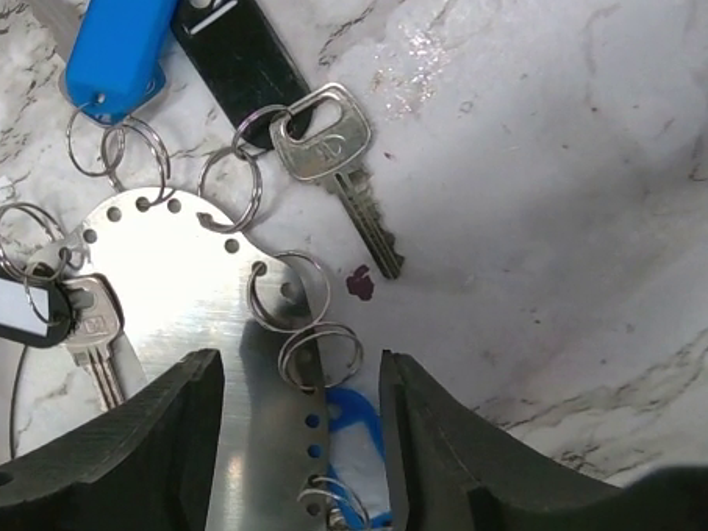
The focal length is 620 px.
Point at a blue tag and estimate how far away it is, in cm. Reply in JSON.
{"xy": [113, 71], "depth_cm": 14.9}
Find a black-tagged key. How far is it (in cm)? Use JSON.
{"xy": [221, 27], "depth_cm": 15.5}
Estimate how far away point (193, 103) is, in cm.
16.3
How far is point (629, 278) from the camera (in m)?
0.162
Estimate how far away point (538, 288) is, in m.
0.165
